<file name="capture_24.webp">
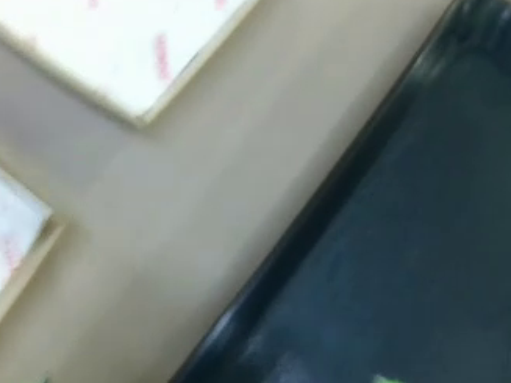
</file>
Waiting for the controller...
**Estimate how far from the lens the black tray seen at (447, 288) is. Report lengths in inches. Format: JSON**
{"value_in": 10.7}

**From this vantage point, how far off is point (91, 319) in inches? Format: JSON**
{"value_in": 9.6}

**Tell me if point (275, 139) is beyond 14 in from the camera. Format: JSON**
{"value": false}

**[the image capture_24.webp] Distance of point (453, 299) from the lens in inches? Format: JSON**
{"value_in": 10.7}

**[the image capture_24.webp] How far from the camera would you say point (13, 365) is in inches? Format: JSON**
{"value_in": 9.2}

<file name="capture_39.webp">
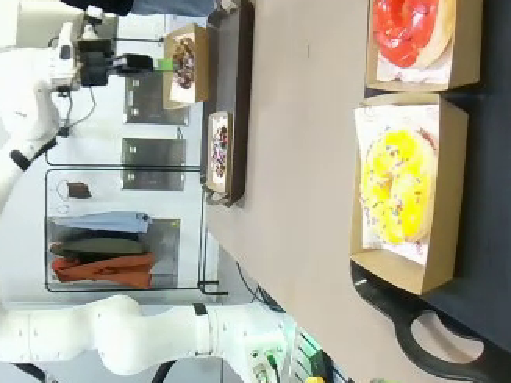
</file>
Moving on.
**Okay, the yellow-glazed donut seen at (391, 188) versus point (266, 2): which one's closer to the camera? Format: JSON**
{"value": "yellow-glazed donut seen at (391, 188)"}

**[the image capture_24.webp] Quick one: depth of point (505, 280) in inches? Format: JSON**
{"value_in": 11.0}

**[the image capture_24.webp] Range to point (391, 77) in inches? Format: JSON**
{"value_in": 11.3}

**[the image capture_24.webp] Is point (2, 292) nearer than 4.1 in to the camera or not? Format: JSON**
{"value": false}

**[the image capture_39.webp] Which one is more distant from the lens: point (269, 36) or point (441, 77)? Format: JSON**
{"value": "point (269, 36)"}

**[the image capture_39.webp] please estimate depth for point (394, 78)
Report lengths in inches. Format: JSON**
{"value_in": 17.9}

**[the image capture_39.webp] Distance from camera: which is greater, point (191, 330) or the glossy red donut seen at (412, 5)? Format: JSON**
{"value": "point (191, 330)"}

